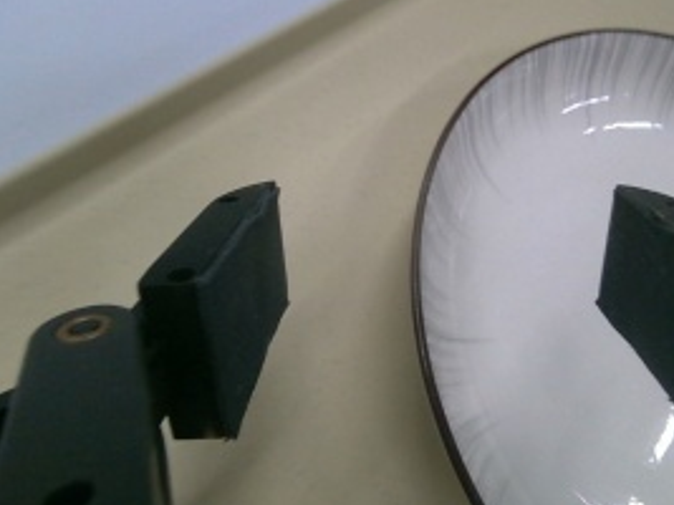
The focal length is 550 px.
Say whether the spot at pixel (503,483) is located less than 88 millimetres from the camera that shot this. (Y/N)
N
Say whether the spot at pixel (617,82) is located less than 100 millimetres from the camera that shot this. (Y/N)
N
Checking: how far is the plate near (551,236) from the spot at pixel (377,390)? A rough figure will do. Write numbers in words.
Seventy-four millimetres
